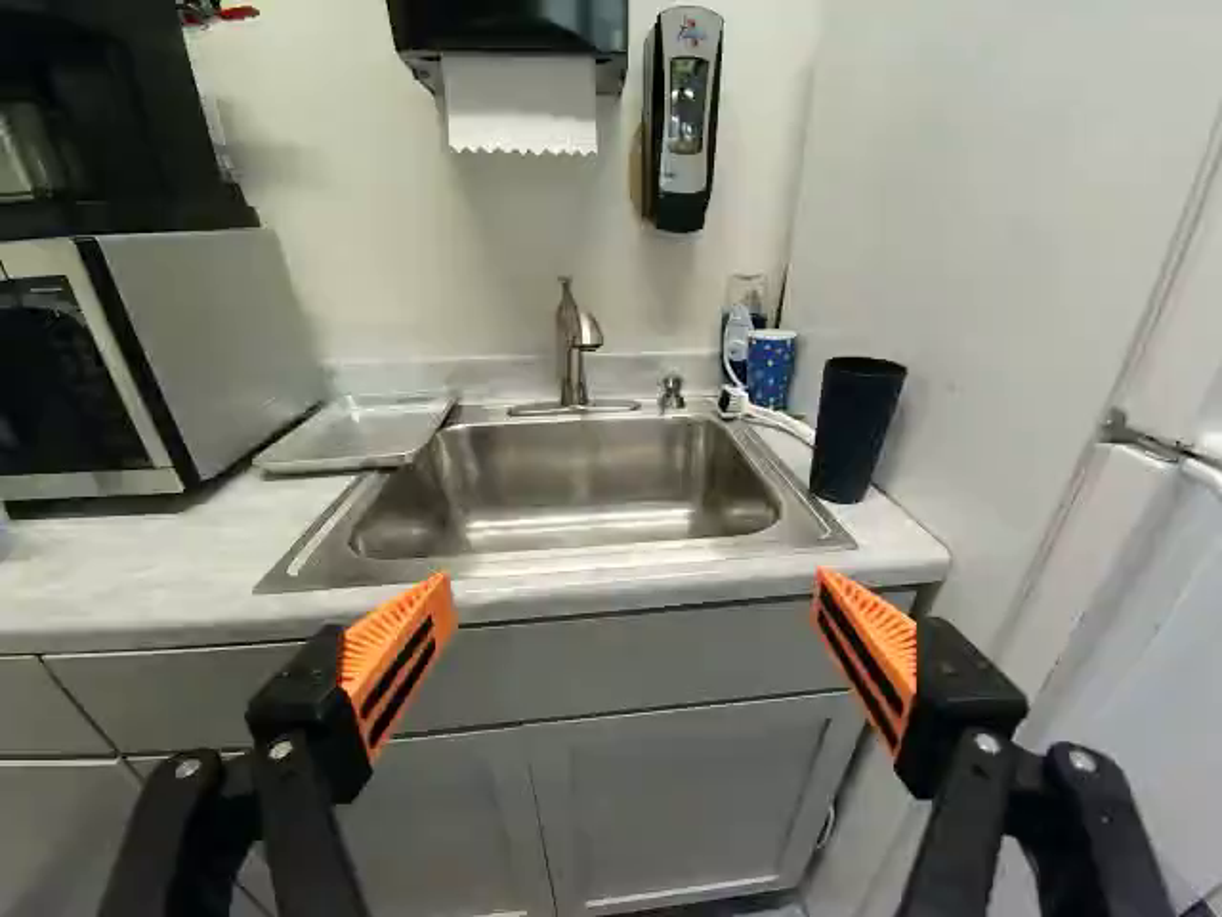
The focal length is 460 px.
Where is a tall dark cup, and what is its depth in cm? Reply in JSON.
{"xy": [860, 428], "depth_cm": 53.5}
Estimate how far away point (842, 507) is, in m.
0.580
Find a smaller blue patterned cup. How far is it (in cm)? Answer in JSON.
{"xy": [770, 362], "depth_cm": 82.5}
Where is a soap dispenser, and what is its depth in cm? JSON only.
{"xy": [682, 119], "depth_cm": 71.6}
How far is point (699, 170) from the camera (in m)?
0.753
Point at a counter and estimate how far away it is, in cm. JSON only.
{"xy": [174, 574], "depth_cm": 47.6}
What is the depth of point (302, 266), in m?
0.828
